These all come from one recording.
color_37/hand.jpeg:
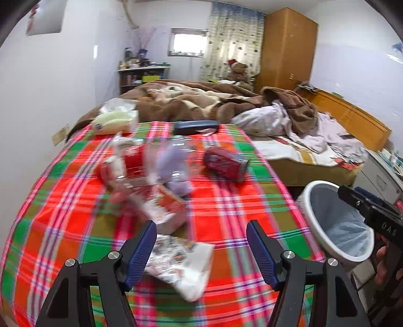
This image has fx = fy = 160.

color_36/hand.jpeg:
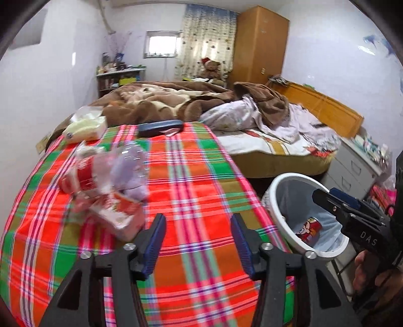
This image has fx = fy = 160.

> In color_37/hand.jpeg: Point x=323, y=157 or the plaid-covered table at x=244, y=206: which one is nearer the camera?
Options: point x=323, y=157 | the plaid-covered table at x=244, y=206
the plaid-covered table at x=244, y=206
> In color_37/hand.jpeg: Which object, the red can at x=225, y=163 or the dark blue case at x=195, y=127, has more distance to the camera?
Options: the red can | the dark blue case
the dark blue case
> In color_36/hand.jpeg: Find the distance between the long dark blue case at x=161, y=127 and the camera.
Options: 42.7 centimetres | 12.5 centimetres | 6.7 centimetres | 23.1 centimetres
42.7 centimetres
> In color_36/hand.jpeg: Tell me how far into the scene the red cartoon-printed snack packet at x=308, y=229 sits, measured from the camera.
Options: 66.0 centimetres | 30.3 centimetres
30.3 centimetres
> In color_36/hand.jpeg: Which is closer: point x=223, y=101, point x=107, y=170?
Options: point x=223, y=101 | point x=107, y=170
point x=107, y=170
